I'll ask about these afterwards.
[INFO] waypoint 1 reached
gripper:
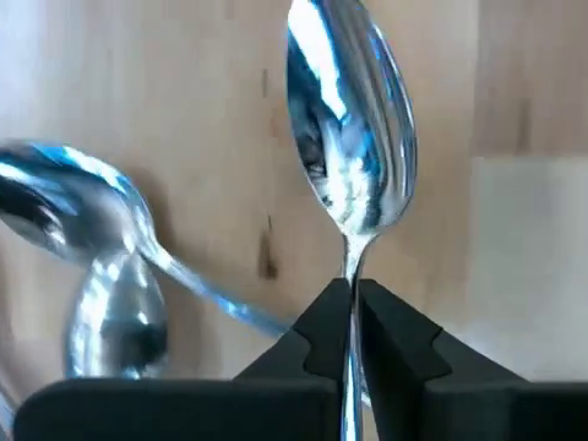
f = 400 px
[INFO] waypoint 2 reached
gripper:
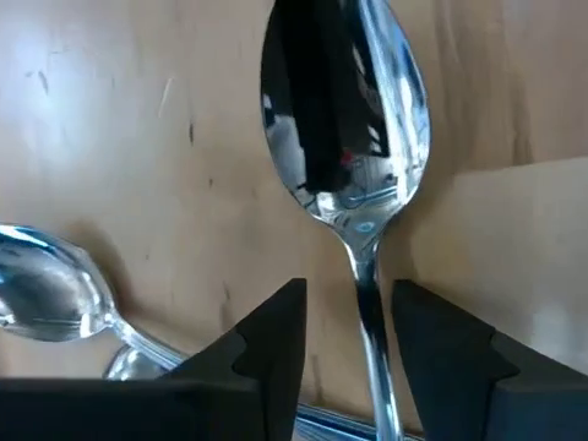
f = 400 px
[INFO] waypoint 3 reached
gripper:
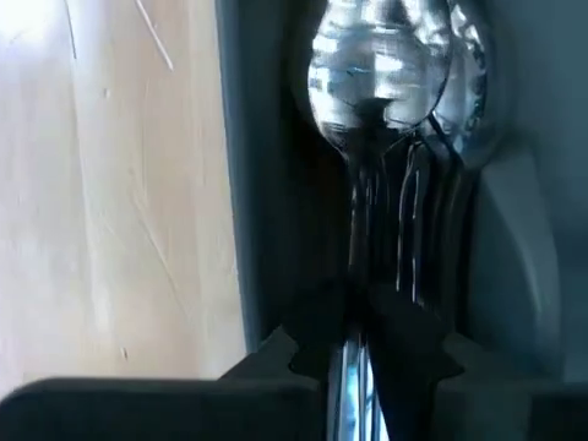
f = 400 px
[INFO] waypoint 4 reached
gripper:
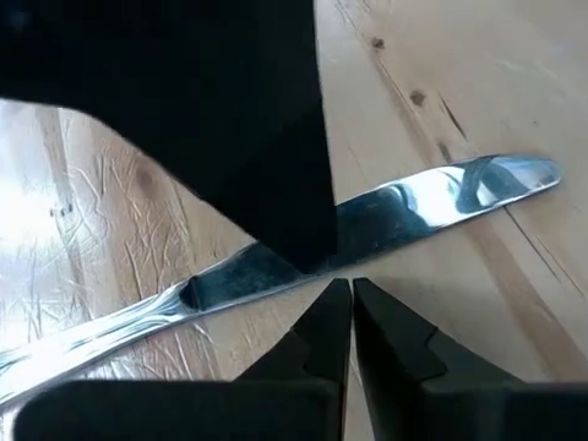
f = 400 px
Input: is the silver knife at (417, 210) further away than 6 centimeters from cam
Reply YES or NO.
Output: YES
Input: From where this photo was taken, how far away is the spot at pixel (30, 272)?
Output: Approx. 16 centimeters
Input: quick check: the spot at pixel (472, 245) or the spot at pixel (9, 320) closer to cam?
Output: The spot at pixel (472, 245)
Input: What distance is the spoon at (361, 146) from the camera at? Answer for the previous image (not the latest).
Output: Approx. 10 centimeters
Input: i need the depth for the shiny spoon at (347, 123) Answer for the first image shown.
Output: Approx. 10 centimeters
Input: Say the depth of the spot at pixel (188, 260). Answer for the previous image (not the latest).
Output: Approx. 14 centimeters
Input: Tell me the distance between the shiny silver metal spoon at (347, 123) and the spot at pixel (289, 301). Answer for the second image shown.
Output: Approx. 4 centimeters
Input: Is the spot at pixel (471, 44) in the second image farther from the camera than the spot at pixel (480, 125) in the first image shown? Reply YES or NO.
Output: NO
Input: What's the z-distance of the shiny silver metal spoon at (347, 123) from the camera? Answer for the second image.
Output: Approx. 8 centimeters
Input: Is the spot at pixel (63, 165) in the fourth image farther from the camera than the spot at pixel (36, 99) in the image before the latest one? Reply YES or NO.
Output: YES
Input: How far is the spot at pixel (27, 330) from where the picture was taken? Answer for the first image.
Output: Approx. 16 centimeters
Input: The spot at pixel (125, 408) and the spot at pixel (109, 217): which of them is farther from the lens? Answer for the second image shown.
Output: The spot at pixel (109, 217)
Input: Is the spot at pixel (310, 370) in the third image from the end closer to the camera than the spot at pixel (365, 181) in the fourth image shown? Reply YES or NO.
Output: YES
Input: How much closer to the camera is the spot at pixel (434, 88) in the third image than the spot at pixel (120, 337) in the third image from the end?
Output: 3 centimeters
